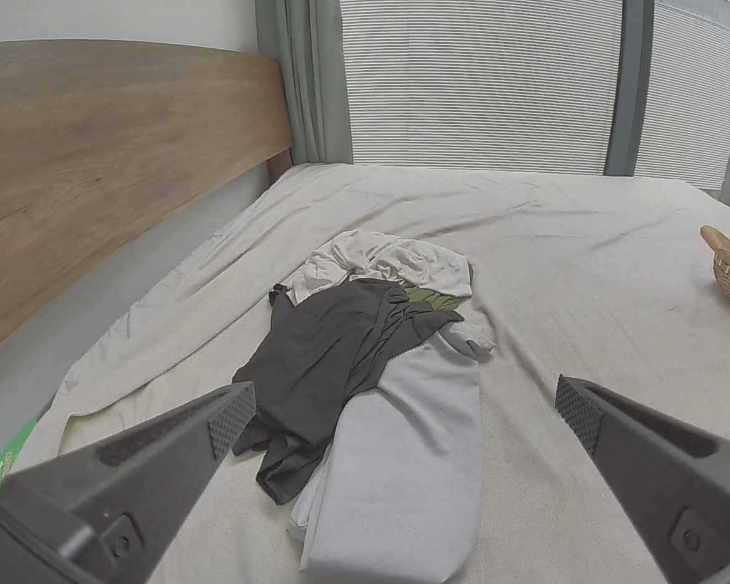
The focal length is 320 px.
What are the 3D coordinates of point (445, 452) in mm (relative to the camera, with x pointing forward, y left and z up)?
(340, -84, -178)

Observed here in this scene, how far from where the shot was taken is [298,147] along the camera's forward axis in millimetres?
1331

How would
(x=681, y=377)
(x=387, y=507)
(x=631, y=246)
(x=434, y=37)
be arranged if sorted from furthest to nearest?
(x=434, y=37), (x=631, y=246), (x=681, y=377), (x=387, y=507)

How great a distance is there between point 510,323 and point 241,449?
0.420 meters

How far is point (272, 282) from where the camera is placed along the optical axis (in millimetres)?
626

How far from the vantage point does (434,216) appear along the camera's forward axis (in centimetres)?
84.6

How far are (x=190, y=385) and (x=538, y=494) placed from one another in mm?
434

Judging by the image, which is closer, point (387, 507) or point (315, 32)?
point (387, 507)

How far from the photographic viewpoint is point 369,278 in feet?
1.804

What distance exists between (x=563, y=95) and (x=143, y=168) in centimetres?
162.2

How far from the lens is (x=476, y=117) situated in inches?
49.42

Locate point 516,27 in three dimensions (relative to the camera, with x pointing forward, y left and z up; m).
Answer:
(1.001, -0.650, 1.119)

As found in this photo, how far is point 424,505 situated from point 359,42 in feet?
5.078

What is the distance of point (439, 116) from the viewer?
4.197 ft

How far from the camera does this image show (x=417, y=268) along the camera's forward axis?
60.1 centimetres

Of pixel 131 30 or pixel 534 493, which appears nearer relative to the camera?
pixel 534 493

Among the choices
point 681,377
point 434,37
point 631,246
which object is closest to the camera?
point 681,377

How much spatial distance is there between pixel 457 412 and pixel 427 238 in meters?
0.456

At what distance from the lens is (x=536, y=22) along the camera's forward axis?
96.9cm

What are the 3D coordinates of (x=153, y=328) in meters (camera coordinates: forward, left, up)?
(0.497, 0.349, -0.072)

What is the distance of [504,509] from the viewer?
28.8 centimetres

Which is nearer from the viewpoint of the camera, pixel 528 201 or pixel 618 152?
pixel 528 201

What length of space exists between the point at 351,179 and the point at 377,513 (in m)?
1.068
